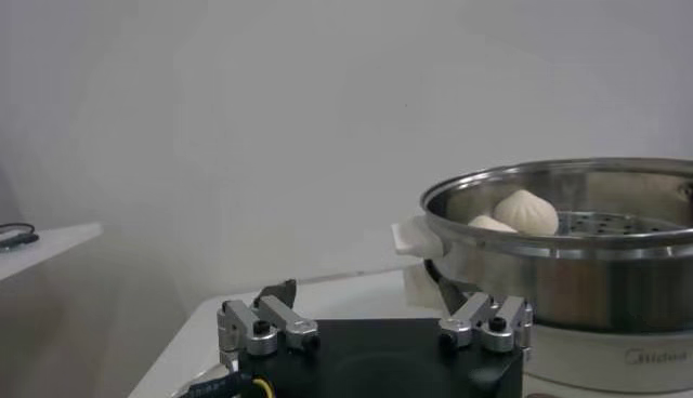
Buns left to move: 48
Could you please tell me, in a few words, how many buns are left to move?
48 buns
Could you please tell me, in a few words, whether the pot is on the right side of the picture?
Yes, it is.
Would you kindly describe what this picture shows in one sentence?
A robot gripper is in front of a white table holding a metal steamer with pale buns inside, against a plain wall.
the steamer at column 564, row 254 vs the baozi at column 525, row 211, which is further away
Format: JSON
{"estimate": "baozi"}
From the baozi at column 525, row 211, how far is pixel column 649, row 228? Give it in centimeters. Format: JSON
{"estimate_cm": 13.4}
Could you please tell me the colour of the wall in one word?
White
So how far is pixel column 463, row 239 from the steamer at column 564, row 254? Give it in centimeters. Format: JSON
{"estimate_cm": 7.5}
